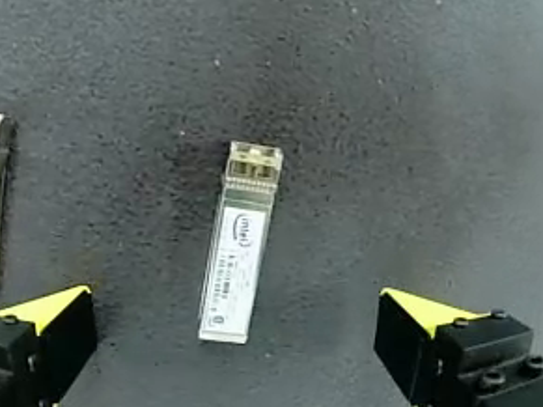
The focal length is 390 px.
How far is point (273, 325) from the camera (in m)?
0.112
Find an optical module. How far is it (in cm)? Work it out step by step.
Pixel: (241, 239)
Opposite edges: (211, 238), (264, 249)
Apparent span = √((264 - 211)² + (249 - 238)²) = 54 px
Physical span ≈ 1.5 cm
Depth = focal length · physical span / apparent span = 390 · 1.5 / 54 = 10.8 cm
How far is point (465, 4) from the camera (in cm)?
12.2
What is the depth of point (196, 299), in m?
0.110
